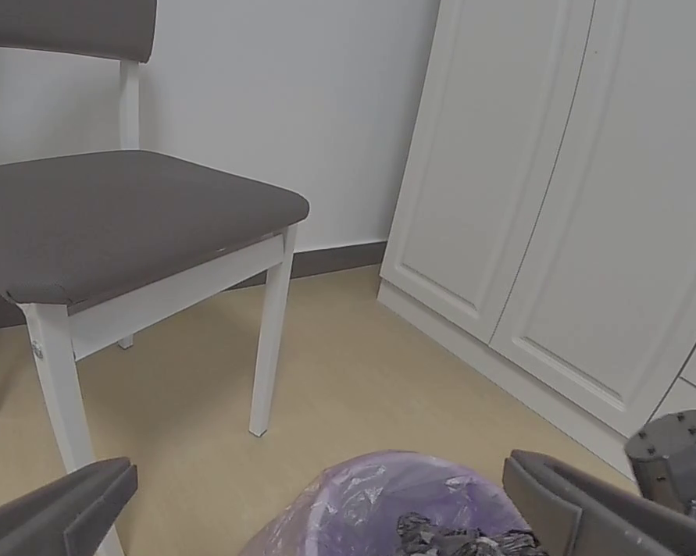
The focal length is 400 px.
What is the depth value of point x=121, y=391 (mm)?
Approximately 690 millimeters.
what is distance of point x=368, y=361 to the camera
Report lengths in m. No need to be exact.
About 0.97 meters.
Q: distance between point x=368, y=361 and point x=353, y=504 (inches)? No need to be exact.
My estimate is 24 inches.
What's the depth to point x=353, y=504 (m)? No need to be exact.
Somewhere near 0.36 meters.
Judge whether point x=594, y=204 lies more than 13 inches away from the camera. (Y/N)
Y
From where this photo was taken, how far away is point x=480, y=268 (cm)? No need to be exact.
About 97 centimeters.
